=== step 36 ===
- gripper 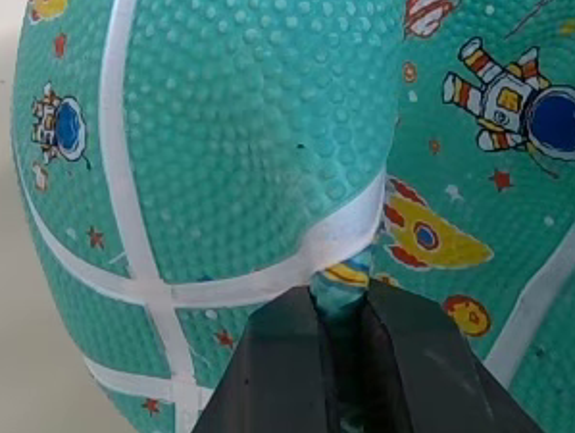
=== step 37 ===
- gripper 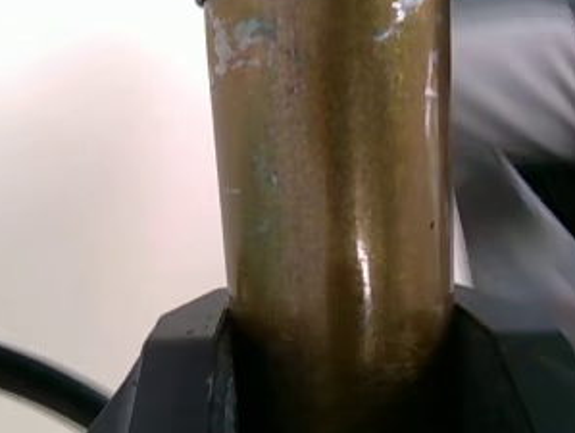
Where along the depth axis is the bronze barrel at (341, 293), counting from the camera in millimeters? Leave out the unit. 78
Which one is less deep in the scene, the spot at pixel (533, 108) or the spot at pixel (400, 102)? spot at pixel (400, 102)
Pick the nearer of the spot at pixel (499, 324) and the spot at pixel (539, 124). spot at pixel (499, 324)
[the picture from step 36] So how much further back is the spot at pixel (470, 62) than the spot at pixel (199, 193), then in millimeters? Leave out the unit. 67
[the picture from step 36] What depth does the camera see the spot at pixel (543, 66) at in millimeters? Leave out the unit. 167
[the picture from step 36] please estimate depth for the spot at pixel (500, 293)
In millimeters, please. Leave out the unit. 158
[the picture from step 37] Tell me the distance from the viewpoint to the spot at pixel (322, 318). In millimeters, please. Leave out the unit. 79
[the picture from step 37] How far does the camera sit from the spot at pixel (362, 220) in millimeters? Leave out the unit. 77
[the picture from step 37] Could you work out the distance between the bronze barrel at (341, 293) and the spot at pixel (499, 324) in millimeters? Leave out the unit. 17
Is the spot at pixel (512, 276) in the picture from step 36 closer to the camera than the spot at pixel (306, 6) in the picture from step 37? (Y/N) N
